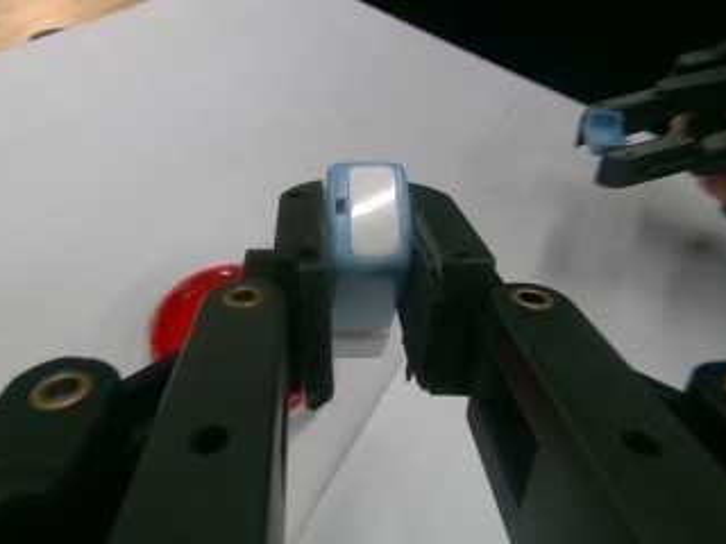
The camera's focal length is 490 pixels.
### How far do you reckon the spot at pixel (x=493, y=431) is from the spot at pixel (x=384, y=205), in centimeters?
Best guess: 4.7 centimeters.

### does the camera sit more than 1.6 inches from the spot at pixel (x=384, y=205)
Yes

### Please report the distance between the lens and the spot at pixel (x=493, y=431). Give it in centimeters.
8.0 centimeters from the camera.

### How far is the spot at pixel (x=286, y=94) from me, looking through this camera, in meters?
I'd say 0.354 meters.

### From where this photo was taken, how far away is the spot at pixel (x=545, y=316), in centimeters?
Its depth is about 7.6 centimeters.

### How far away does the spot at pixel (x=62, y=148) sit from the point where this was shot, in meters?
Roughly 0.263 meters from the viewpoint.

